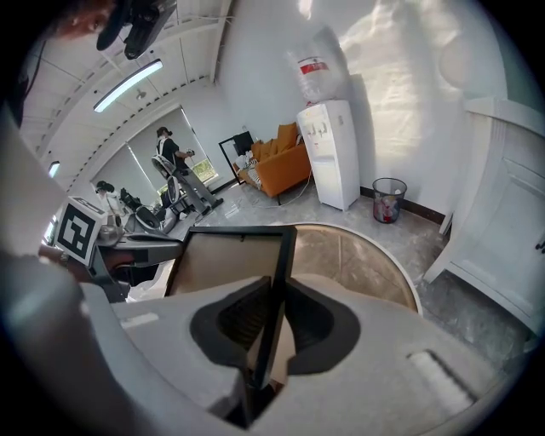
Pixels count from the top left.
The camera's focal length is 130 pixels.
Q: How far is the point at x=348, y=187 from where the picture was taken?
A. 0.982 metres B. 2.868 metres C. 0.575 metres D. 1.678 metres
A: A. 0.982 metres
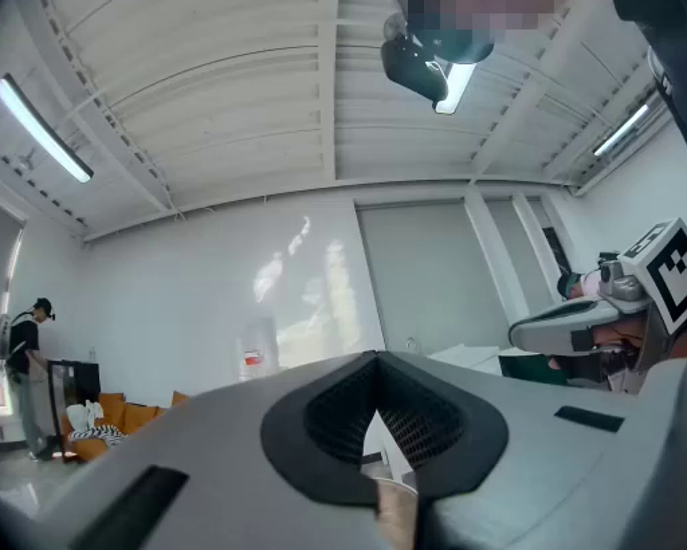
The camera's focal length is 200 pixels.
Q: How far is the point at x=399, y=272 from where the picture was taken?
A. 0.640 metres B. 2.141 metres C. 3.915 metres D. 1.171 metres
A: B. 2.141 metres
